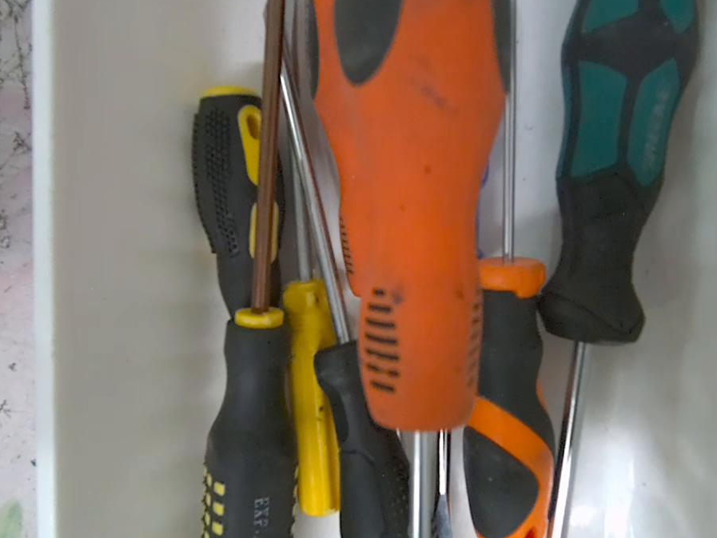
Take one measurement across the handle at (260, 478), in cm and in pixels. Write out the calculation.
Actual span ~ 2.5 cm
Endpoints: (204, 477), (295, 480)
Apparent span = sqrt((295 - 204)**2 + (480 - 477)**2) = 91 px
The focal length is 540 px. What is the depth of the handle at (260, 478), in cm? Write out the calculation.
Depth = focal length * actual span / apparent span = 540 * 2.5 / 91 = 14.8 cm
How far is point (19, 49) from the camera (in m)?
0.202
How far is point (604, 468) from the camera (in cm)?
16.7
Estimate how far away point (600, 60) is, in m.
0.133
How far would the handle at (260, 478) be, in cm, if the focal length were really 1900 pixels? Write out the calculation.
Depth = focal length * actual span / apparent span = 1900 * 2.5 / 91 = 52.2 cm
